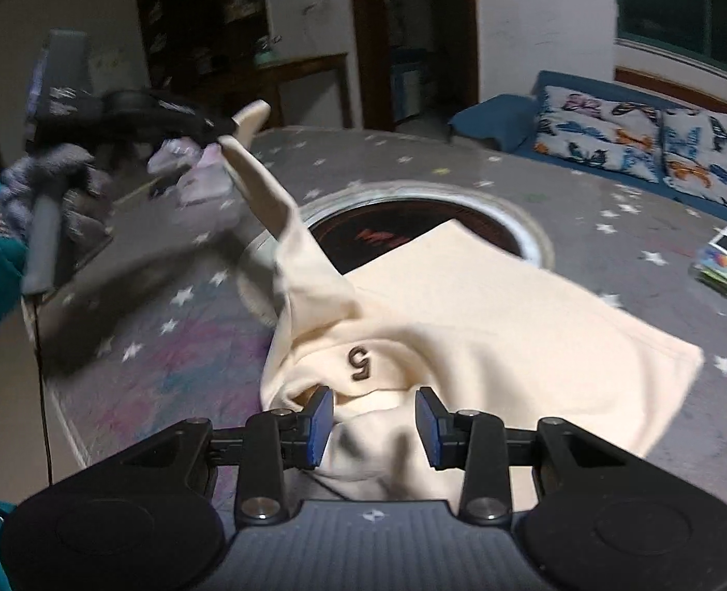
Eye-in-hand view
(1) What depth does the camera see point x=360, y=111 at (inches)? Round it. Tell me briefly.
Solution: Point x=360, y=111 has a depth from the camera of 99 in.
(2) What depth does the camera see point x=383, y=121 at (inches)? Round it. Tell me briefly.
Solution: Point x=383, y=121 has a depth from the camera of 104 in.
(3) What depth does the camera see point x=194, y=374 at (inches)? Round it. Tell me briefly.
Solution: Point x=194, y=374 has a depth from the camera of 11 in.
